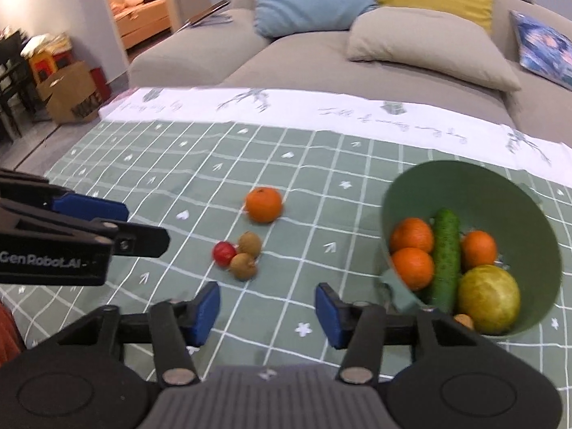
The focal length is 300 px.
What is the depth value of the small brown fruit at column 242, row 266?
30 cm

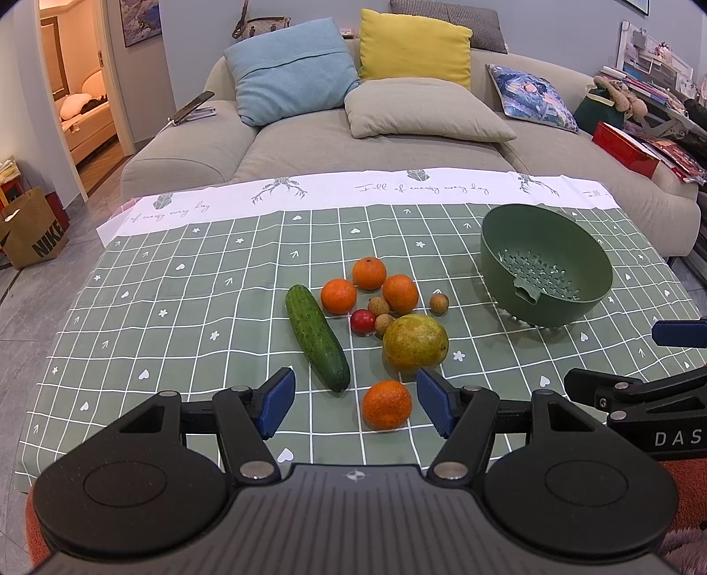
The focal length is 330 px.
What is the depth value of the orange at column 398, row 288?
38 cm

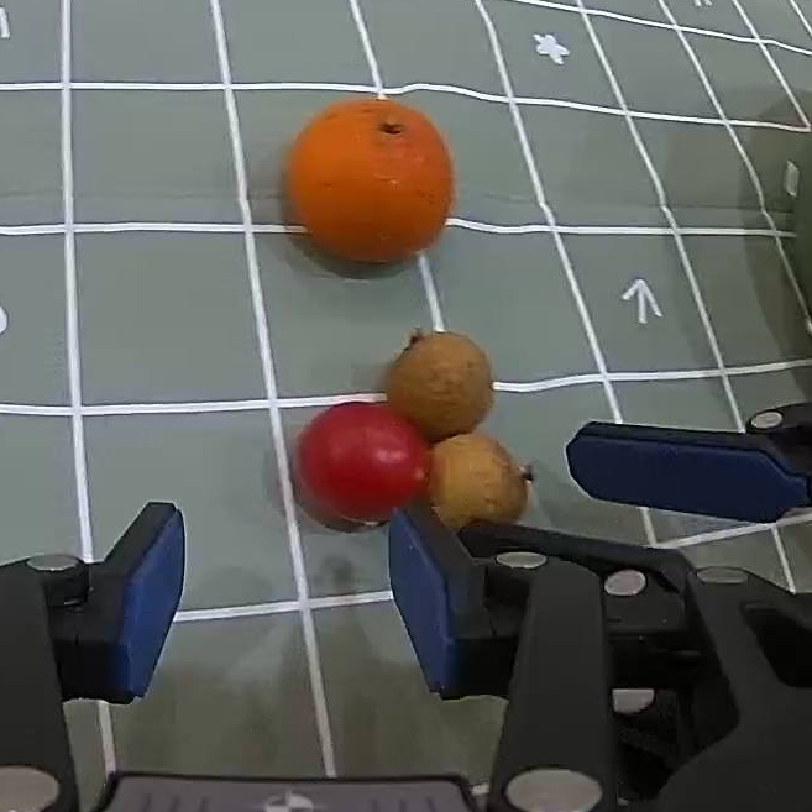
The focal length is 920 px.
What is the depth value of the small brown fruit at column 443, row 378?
21 cm

